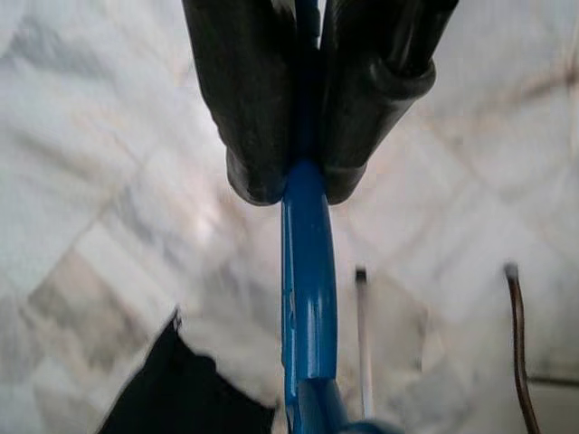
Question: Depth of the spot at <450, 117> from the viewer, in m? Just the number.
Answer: 0.648

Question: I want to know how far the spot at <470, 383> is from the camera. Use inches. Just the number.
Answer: 36.1

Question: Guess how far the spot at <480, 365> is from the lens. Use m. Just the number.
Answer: 0.891

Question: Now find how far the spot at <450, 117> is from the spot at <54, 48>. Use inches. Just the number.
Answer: 28.7

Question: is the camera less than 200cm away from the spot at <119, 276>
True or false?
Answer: true

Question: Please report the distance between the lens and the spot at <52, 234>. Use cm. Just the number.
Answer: 81.9

